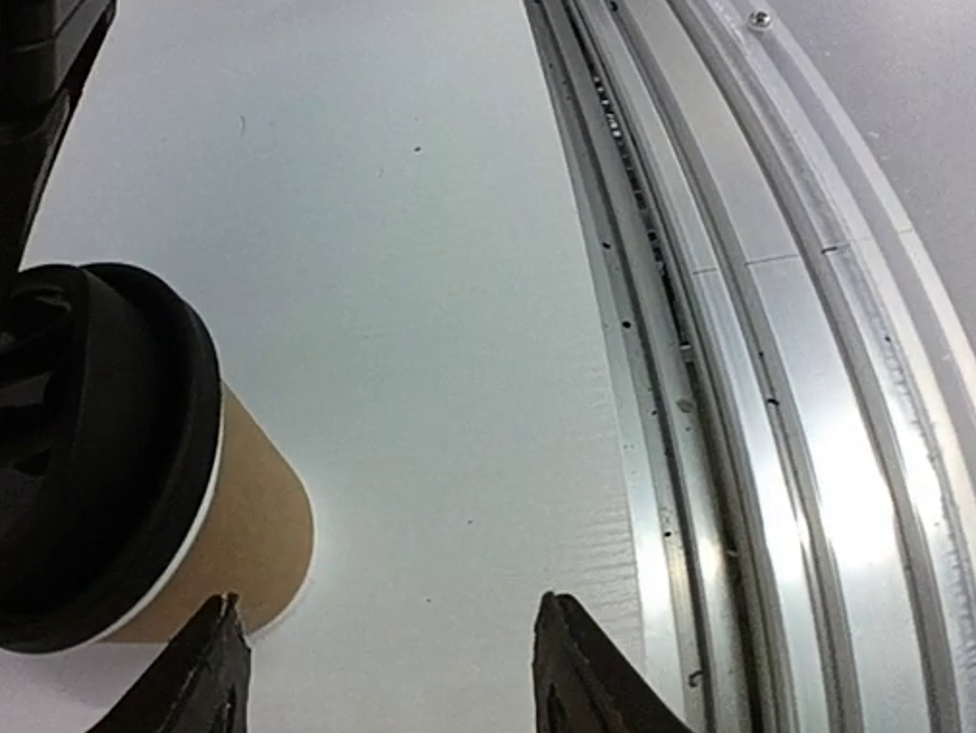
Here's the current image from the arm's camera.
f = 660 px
Q: does the tool need to go right to center on the takeout coffee seen at (108, 485)
A: No.
Q: how far till the fingertips are even with the takeout coffee seen at (108, 485)
I need it in millimeters.
A: 14 mm.
Q: What vertical correction in the tool frame aligns the tool tip with the takeout coffee seen at (108, 485)? I need it in millimeters.
A: Up by 16 mm.
